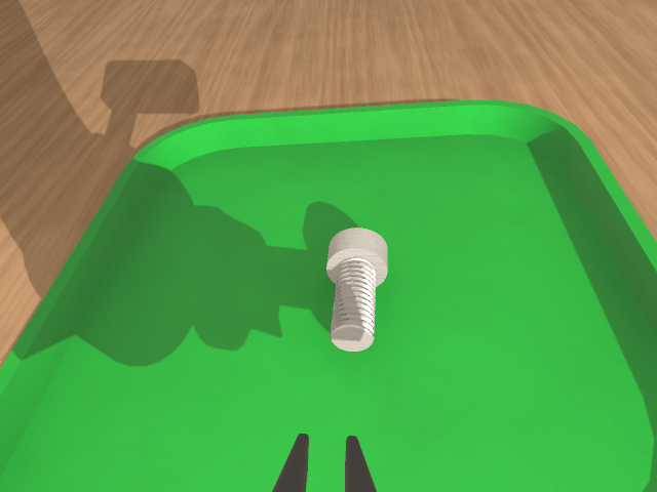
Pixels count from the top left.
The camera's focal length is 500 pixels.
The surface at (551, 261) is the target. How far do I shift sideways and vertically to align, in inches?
3.7 in right, 1.2 in up.
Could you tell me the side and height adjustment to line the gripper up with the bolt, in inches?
0.4 in right, 1.0 in up.
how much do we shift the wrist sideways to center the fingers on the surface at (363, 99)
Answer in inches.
0.8 in right.
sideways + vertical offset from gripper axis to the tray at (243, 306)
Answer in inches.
1.5 in left, 0.4 in up.
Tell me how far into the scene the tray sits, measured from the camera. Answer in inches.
Approx. 8.3 in.
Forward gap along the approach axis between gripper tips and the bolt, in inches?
Approx. 2.9 in.
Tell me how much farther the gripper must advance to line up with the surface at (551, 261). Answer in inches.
Approx. 3.9 in.
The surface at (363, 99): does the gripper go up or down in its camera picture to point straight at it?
Up.
